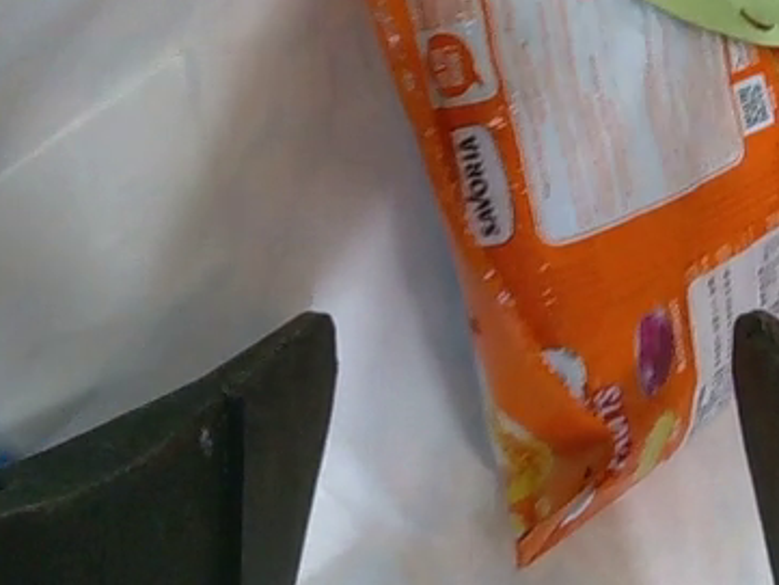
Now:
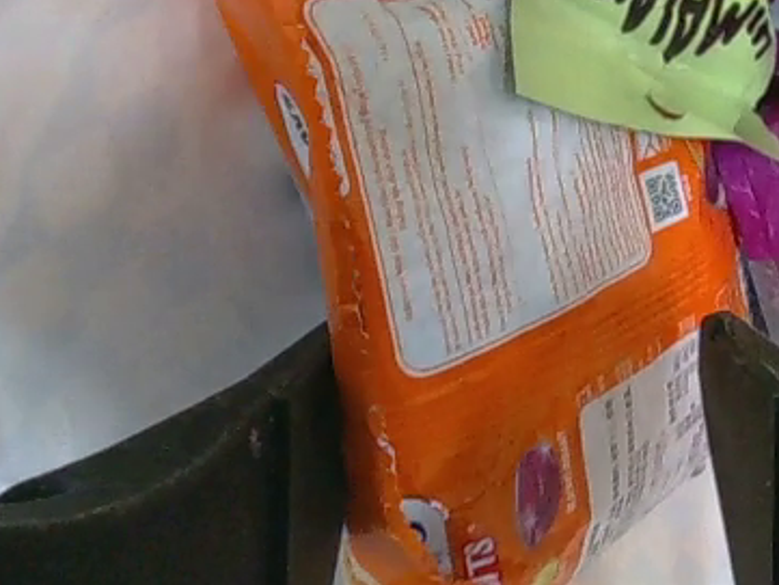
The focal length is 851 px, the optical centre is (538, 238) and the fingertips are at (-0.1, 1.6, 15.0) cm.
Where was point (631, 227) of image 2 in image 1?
[727, 129]
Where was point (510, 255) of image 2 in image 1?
[630, 148]
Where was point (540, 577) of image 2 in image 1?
[659, 425]
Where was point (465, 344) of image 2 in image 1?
[594, 220]
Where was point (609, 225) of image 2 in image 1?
[710, 126]
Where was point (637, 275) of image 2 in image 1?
[733, 172]
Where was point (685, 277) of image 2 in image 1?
[771, 177]
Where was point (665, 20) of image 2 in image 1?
out of view
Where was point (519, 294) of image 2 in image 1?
[638, 180]
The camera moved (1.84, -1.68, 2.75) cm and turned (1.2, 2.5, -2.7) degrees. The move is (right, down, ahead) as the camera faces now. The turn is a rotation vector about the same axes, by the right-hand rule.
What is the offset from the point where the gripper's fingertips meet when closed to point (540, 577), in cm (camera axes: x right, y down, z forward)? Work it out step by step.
Same point in image 1: (659, 425)
Lens distortion: small
With the camera's turn undone = (659, 425) rotated by (-1.2, -2.5, 2.7) degrees = (612, 447)
Disparity in y = 447 - 577 = -130 px
Pixels from centre = 447 - 238 = 209 px
Depth = (focal length * move down - pixels from centre * move ahead) / disparity = (851 * (-1.68) - 209 * 2.75) / (-130) = (-1429.68 - 574.75) / (-130) = -2004.43 / (-130) = 15.4 cm
Right of the camera = (x - centre x) * depth / focal length = (540 - 538) * 15.4 / 851 = 0.0 cm
Down from the camera = (y - centre y) * depth / focal length = (577 - 238) * 15.4 / 851 = 6.1 cm
Offset = (right, down, depth) - fingertips = (0.0, 6.1, 15.4) - (-0.1, 1.6, 15.0) = (0.1, 4.5, 0.4) cm
Between the fingers? no
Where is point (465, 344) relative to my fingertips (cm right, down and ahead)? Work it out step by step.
Same point in image 1: (594, 220)
Lens distortion: small
With the camera's turn undone = (594, 220) rotated by (-1.2, -2.5, 2.7) degrees = (557, 240)
Disparity in y = 240 - 344 = -104 px
Pixels from centre = 240 - 238 = 2 px
Depth = (focal length * move down - pixels from centre * move ahead) / disparity = (851 * (-1.68) - 2 * 2.75) / (-104) = (-1429.68 - 5.5) / (-104) = -1435.18 / (-104) = 13.8 cm
Right of the camera = (x - centre x) * depth / focal length = (465 - 538) * 13.8 / 851 = -1.2 cm
Down from the camera = (y - centre y) * depth / focal length = (344 - 238) * 13.8 / 851 = 1.7 cm
Offset = (right, down, depth) - fingertips = (-1.2, 1.7, 13.8) - (-0.1, 1.6, 15.0) = (-1.1, 0.1, -1.2) cm
Between the fingers? yes
